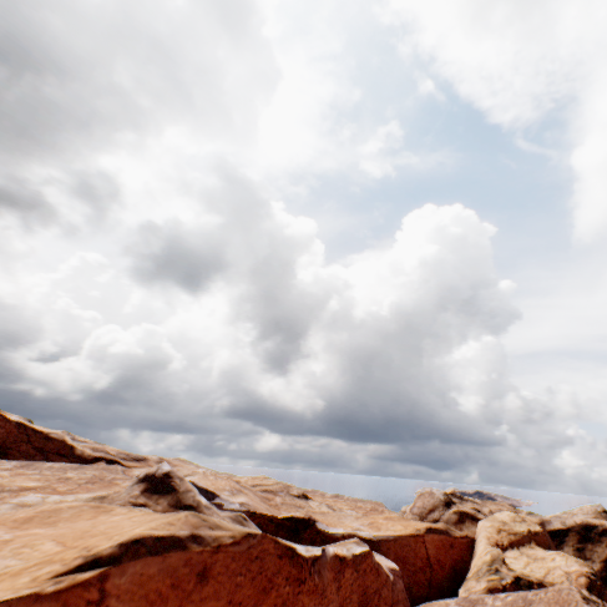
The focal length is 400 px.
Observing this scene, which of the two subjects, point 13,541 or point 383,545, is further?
point 383,545

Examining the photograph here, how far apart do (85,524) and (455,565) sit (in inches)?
1293

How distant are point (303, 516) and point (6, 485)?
20778 mm

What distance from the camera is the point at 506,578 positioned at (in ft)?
89.4

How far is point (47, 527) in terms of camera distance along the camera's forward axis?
11.9m

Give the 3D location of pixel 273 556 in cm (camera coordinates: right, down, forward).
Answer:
(-78, 763, 1225)

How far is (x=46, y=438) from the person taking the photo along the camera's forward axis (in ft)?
162

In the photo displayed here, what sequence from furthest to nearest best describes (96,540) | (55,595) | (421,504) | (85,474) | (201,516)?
(421,504) > (85,474) > (201,516) > (96,540) > (55,595)

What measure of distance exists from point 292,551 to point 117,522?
17.7 ft

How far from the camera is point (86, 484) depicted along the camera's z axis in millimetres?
31031

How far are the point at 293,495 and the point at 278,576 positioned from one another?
35637 mm

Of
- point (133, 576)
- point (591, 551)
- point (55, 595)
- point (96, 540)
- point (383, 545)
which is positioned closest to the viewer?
point (55, 595)

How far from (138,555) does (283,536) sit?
26.8 meters

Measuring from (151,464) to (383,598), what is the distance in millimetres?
47760

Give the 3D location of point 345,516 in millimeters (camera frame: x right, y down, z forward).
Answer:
(4702, 21915, 40940)

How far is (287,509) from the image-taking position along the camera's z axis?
41.6m

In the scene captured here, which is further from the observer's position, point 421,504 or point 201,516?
point 421,504

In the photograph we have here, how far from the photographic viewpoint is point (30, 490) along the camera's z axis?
2878 centimetres

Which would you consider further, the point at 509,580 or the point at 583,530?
the point at 583,530

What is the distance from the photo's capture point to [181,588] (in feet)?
31.8

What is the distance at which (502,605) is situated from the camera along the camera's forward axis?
20.4m

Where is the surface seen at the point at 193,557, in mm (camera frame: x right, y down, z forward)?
(-2584, 6262, 10213)

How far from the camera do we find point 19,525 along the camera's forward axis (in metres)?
11.9
